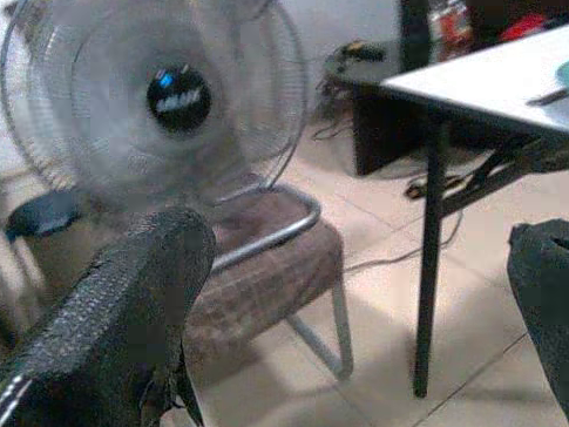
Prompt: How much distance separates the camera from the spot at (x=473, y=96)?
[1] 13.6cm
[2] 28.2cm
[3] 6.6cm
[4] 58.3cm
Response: 4

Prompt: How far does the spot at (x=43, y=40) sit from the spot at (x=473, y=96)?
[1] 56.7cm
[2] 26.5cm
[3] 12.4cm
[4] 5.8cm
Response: 1

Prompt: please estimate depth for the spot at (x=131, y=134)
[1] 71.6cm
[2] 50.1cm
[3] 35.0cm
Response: 1

